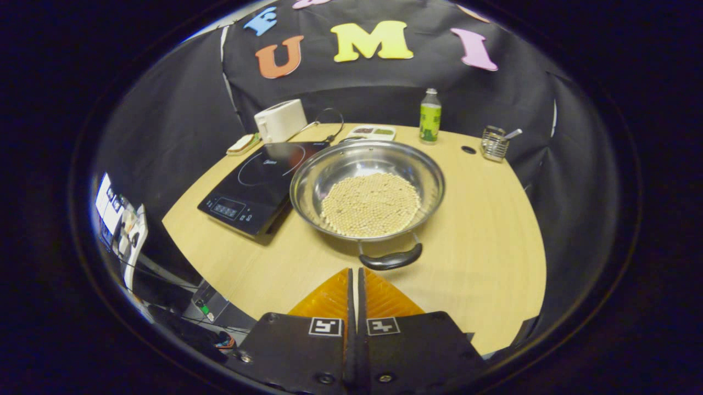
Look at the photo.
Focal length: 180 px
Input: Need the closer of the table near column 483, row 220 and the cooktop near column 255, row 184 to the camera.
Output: The table.
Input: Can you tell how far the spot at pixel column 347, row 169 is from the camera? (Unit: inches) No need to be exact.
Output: About 16 inches from the camera.
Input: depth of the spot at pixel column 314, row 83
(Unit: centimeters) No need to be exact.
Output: 65 centimeters or so.
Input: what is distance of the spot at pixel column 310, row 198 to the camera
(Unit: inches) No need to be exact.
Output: Maybe 13 inches.
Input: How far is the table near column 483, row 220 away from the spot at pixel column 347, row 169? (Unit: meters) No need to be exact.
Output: Straight line: 0.32 meters.
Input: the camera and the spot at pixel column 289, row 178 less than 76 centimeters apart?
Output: Yes
